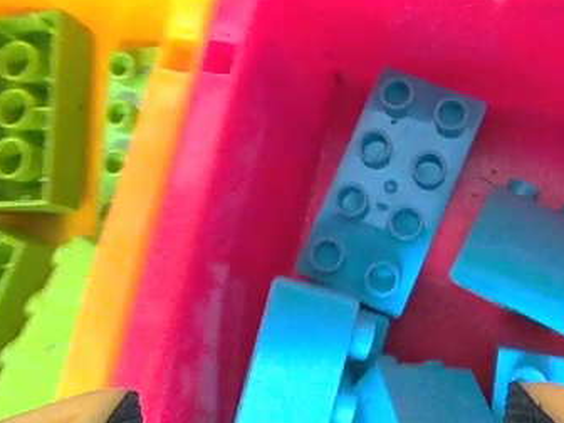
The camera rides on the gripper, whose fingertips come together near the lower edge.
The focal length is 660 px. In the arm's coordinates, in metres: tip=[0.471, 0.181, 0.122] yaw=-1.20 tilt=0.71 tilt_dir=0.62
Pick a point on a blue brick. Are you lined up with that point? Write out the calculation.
Blue brick: pixel (316, 336)
Going straight down, the gripper lands at: (375, 384)
Offset right in the image ≈ -0.010 m
Offset up in the image ≈ 0.011 m
Image right, in the arm's axes = (cos(yaw), sin(yaw)) = (cos(-1.20), sin(-1.20)) = (0.362, -0.932)
Image up, in the arm's axes = (-sin(yaw), cos(yaw)) = (0.932, 0.362)
Move = offset right · image right + offset up · image up = -0.010 · (0.362, -0.932) + 0.011 · (0.932, 0.362) = (0.007, 0.013) m
Goal = tip + move = (0.471, 0.181) + (0.007, 0.013) = (0.478, 0.194) m
Distance to move = √(0.007² + 0.013²) = 0.015 m
Lined up (within 0.02 m)? 0.015 < 0.02, so yes
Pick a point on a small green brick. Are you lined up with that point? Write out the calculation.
Small green brick: pixel (29, 93)
Going straight down, the gripper lands at: (375, 384)
Offset right in the image ≈ -0.109 m
Offset up in the image ≈ 0.086 m
Image right, in the arm's axes = (cos(yaw), sin(yaw)) = (cos(-1.20), sin(-1.20)) = (0.362, -0.932)
Image up, in the arm's axes = (-sin(yaw), cos(yaw)) = (0.932, 0.362)
Move = offset right · image right + offset up · image up = -0.109 · (0.362, -0.932) + 0.086 · (0.932, 0.362) = (0.041, 0.133) m
Goal = tip + move = (0.471, 0.181) + (0.041, 0.133) = (0.512, 0.314) m
Distance to move = √(0.041² + 0.133²) = 0.139 m
Lined up (within 0.02 m)? 0.139 ≥ 0.02, so no
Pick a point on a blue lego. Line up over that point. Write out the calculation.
Blue lego: pixel (383, 208)
Going straight down, the gripper lands at: (375, 384)
Offset right in the image ≈ 0.002 m
Offset up in the image ≈ 0.044 m
Image right, in the arm's axes = (cos(yaw), sin(yaw)) = (cos(-1.20), sin(-1.20)) = (0.362, -0.932)
Image up, in the arm's axes = (-sin(yaw), cos(yaw)) = (0.932, 0.362)
Move = offset right · image right + offset up · image up = 0.002 · (0.362, -0.932) + 0.044 · (0.932, 0.362) = (0.042, 0.014) m
Goal = tip + move = (0.471, 0.181) + (0.042, 0.014) = (0.513, 0.195) m
Distance to move = √(0.042² + 0.014²) = 0.044 m
Lined up to begin with (within 0.02 m)? 0.044 ≥ 0.02, so no
